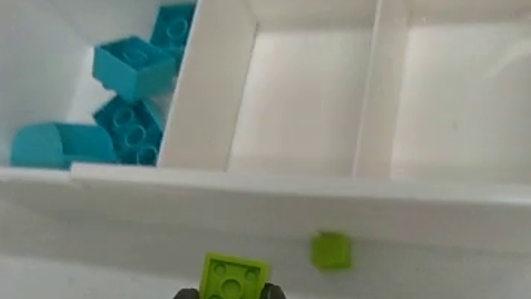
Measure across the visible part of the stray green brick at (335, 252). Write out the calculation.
Real size: about 1.8 cm
Edge pixels: (311, 252), (351, 252)
Size in the image = 351 - 311 = 40 px
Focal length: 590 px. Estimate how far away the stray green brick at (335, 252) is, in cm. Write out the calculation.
Distance from the camera = focal length * real size / size in the image = 590 * 1.8 / 40 = 26.6 cm
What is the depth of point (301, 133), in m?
0.307
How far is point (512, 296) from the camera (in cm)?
25.0
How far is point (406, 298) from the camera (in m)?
0.267
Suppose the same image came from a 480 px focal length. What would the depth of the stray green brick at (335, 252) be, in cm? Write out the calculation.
Distance from the camera = focal length * real size / size in the image = 480 * 1.8 / 40 = 21.6 cm
